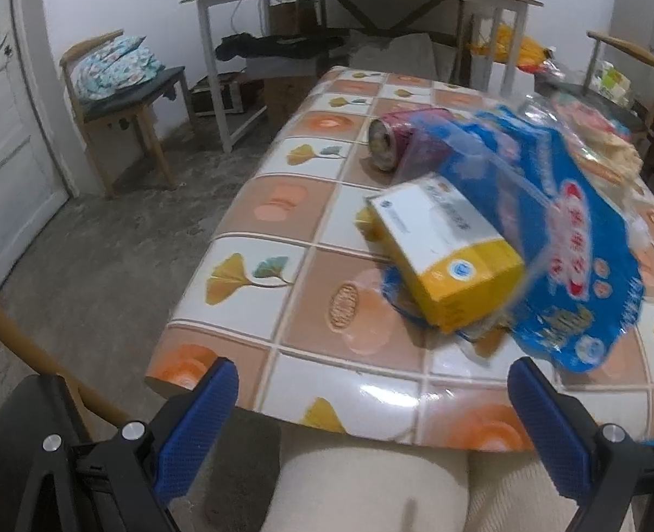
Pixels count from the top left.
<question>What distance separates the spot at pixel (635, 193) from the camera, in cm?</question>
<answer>roughly 33.3 cm</answer>
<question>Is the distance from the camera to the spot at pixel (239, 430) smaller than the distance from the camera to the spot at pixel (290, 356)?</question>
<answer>no</answer>
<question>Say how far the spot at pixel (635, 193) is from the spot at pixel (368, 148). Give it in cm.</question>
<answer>roughly 41.6 cm</answer>
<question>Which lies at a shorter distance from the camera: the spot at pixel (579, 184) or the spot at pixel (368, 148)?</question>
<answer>the spot at pixel (579, 184)</answer>
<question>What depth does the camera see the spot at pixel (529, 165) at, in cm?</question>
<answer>roughly 20.3 cm</answer>
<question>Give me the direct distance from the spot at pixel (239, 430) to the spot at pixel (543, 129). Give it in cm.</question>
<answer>roughly 72.8 cm</answer>
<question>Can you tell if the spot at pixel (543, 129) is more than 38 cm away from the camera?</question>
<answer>no</answer>
